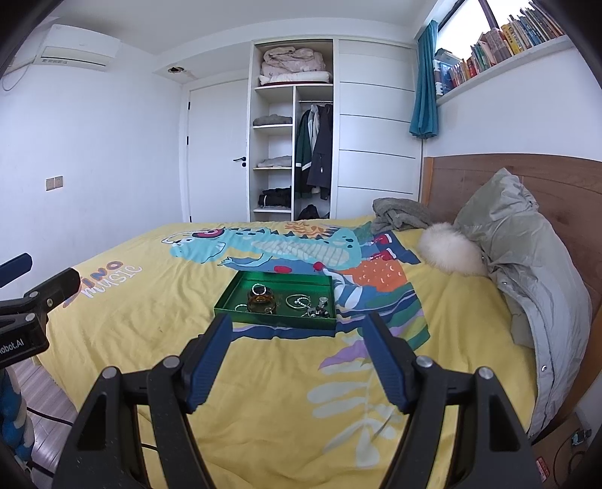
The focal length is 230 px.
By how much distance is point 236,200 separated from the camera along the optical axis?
2.535m

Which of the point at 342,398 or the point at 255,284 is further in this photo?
the point at 255,284

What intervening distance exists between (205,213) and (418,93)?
2.575 meters

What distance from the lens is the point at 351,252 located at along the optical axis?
3.162ft

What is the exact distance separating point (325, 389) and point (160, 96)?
2.970 m

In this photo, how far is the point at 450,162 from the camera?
3.325ft

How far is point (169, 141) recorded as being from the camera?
219.1 cm

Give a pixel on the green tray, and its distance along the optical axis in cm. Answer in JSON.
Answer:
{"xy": [226, 300], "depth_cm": 61.0}

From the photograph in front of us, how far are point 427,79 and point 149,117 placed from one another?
2.605m

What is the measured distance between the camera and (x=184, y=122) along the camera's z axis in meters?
2.276

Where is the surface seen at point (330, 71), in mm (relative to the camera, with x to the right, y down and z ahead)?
(302, -1665, 1612)

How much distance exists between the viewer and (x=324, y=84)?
1528mm

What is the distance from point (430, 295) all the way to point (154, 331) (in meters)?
0.677

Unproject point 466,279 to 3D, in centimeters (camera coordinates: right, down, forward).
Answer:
(42.3, 6.5, 46.5)

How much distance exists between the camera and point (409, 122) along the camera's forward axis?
4.825 feet

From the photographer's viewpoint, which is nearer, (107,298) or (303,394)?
(303,394)

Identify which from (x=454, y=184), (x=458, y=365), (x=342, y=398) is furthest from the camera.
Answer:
(x=454, y=184)

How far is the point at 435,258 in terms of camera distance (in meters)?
0.585

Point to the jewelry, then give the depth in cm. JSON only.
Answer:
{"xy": [298, 302], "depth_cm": 62.7}
